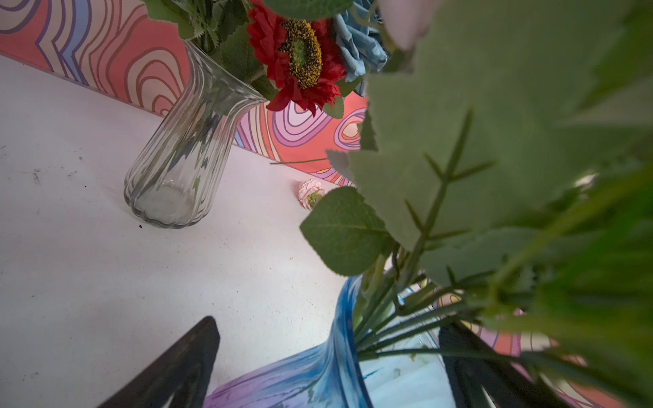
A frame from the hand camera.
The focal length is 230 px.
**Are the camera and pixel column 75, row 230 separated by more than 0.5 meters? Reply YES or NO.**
NO

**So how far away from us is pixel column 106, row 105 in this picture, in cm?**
37.6 centimeters

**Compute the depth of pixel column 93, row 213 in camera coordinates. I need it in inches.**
10.2 inches

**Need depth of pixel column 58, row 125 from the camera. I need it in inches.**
11.8 inches

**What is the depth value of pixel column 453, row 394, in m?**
0.086 meters

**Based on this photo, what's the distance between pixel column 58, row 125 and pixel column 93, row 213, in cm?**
14.4 centimeters

